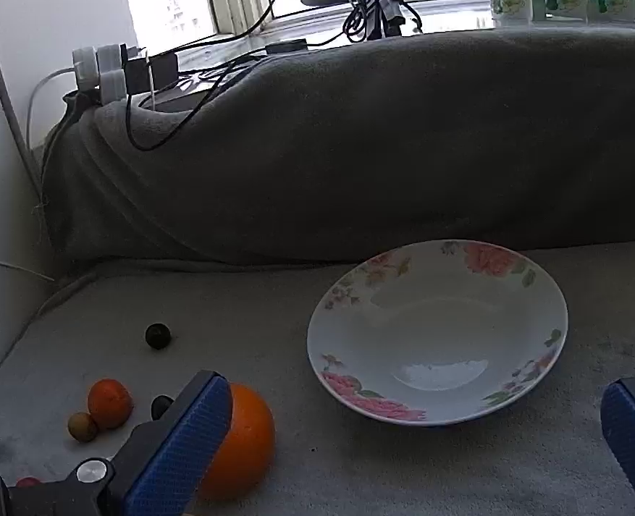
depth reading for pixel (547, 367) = 228 mm
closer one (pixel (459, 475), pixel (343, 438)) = pixel (459, 475)
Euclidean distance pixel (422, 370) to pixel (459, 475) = 84 mm
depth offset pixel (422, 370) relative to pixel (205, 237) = -169 mm
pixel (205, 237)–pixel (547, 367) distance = 352 mm
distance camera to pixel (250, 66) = 368 mm
